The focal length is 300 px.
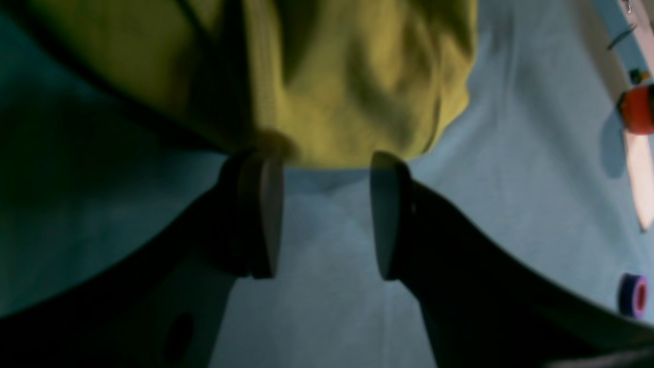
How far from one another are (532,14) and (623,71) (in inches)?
8.00

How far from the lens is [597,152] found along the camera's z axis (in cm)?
33.6

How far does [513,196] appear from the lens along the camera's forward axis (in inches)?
10.33

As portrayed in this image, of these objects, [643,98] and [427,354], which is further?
[643,98]

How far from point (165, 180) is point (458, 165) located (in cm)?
20.2

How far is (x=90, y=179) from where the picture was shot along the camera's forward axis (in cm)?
12.7

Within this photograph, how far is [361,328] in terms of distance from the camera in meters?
0.186

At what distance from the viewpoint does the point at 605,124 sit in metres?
0.348

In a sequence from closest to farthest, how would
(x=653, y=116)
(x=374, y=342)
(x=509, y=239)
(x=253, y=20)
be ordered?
(x=253, y=20) < (x=374, y=342) < (x=509, y=239) < (x=653, y=116)

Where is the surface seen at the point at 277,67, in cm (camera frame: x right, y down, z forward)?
(-2.0, -4.7, 12.2)

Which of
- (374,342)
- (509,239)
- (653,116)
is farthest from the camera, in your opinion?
(653,116)

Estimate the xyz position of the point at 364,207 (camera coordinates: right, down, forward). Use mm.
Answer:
(24, 15, 191)

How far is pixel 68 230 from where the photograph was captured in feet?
0.402

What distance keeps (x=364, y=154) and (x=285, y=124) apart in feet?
0.140

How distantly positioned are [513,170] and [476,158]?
49mm

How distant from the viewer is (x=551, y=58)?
300 mm

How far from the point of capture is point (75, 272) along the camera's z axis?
123 mm

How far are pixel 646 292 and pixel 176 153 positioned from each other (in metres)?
0.560

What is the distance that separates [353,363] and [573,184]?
0.959 feet

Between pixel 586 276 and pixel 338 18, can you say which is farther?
pixel 586 276

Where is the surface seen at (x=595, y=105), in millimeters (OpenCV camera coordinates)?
(305, -88, 339)

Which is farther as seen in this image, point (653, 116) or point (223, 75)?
point (653, 116)

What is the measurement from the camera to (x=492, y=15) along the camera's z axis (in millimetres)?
259
